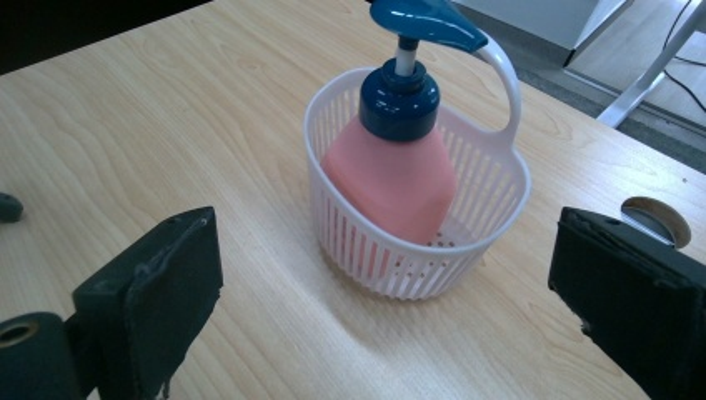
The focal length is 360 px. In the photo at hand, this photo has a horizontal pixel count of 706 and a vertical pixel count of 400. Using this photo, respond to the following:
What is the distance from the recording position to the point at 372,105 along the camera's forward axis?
165mm

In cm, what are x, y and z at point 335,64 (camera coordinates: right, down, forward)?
(-1.9, -15.1, 40.4)

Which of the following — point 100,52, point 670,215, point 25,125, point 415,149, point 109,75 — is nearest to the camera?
point 415,149

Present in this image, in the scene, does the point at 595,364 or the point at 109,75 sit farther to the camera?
the point at 109,75

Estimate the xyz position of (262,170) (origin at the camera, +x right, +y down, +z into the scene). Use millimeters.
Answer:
(-77, -24, 309)

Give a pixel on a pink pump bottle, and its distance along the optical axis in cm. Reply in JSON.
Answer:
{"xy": [392, 179], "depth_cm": 18.2}

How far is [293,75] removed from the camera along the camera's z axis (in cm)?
39.0

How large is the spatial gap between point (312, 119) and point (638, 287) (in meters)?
0.179

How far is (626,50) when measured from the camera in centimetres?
151.6

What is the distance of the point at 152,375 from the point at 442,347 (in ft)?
0.647

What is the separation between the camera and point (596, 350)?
8.91 inches

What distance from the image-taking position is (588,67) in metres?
1.439

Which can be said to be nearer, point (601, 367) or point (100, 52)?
point (601, 367)

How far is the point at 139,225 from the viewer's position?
0.901 feet

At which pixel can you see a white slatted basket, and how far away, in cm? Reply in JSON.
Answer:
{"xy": [490, 195], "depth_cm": 21.7}

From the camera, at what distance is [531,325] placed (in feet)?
0.770

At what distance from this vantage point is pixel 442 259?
16.9 cm

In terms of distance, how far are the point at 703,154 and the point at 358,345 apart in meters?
1.510

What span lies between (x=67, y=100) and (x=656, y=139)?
1.573 metres
